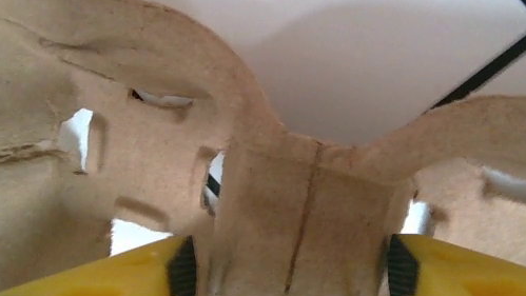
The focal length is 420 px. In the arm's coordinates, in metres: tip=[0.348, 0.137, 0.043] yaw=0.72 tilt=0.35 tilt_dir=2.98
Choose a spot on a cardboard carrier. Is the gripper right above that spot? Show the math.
Cardboard carrier: at (290, 248)
Where the gripper would land: (291, 258)
Error right in the picture ≈ 0.000 m
Error up in the picture ≈ 0.005 m
Picture right, in the arm's axes = (cos(yaw), sin(yaw)) = (cos(0.72), sin(0.72)) = (0.752, 0.659)
Picture up, in the arm's axes = (-sin(yaw), cos(yaw)) = (-0.659, 0.752)
Move = error right × picture right + error up × picture up = 0.000 × (0.752, 0.659) + 0.005 × (-0.659, 0.752) = (-0.003, 0.004) m
New position = tip + move = (0.348, 0.137) + (-0.003, 0.004) = (0.345, 0.141) m
Length of the move = √((-0.003)² + 0.004²) = 0.005 m
Lined up (within 0.02 m)? 0.005 < 0.02, so yes
